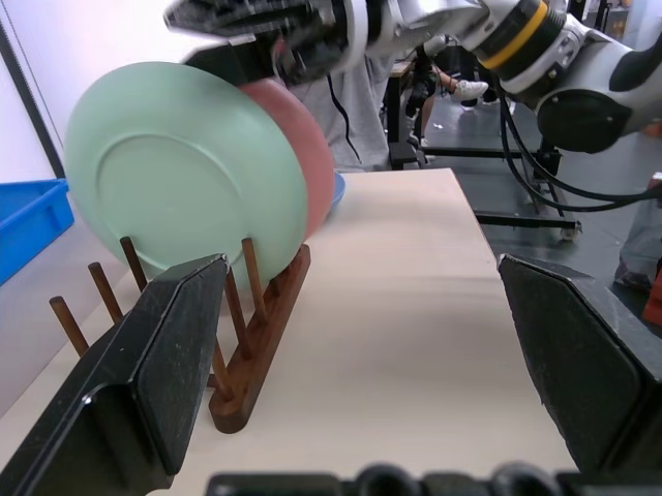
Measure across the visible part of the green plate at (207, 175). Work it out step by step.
Physical size ≈ 18.0 cm
Edge pixels: (66, 158), (305, 187)
Size in the image = √((305 − 66)² + (187 − 158)²) = 241 px
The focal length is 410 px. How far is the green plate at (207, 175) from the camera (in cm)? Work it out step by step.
Distance = focal length × physical size / size in the image = 410 × 18.0 / 241 = 30.6 cm
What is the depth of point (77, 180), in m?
0.31
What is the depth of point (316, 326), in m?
0.35
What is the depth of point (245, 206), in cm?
28.9
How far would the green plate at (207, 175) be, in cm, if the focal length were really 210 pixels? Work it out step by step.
Distance = focal length × physical size / size in the image = 210 × 18.0 / 241 = 15.7 cm
